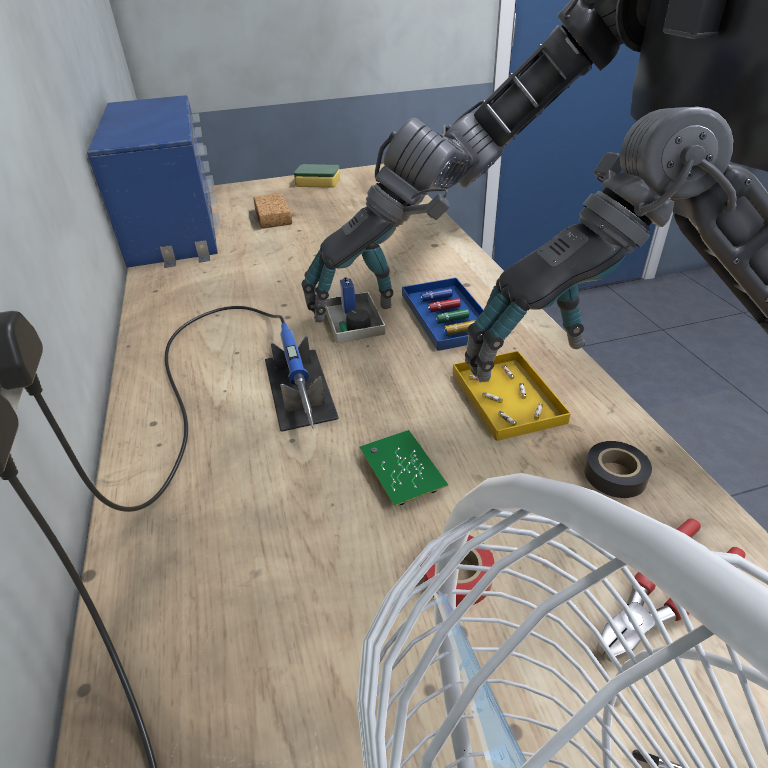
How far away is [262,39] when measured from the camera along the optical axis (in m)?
1.679

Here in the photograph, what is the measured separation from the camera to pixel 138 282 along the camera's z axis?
0.964 meters

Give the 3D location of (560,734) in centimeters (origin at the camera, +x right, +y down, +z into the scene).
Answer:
(2.0, 4.1, 6.6)

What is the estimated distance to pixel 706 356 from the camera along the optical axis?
2.172 m

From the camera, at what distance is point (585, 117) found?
2.112m

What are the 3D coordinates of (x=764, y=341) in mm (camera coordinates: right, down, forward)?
(1500, -168, 2235)

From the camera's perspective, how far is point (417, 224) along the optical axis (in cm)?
111.5

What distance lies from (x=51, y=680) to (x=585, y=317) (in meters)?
2.334

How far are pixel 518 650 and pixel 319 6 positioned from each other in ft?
5.985

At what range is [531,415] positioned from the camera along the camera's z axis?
2.176 ft

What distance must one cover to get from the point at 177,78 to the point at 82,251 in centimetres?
118.9

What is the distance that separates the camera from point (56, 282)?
24.74 inches

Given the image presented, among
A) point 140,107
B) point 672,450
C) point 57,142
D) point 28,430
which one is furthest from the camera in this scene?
point 140,107

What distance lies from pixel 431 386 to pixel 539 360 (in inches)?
6.06

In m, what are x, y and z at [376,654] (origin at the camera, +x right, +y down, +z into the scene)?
(-0.002, 0.057, 0.120)

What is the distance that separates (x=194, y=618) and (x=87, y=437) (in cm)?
26.0

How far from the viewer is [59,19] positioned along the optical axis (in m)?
0.905

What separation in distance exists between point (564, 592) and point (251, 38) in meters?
1.947

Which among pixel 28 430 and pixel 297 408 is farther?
pixel 297 408

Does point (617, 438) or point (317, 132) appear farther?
point (317, 132)

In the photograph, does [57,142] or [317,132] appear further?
[317,132]

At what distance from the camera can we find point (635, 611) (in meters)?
0.458

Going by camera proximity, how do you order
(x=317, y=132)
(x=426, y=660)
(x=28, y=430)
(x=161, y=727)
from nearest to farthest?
1. (x=426, y=660)
2. (x=161, y=727)
3. (x=28, y=430)
4. (x=317, y=132)
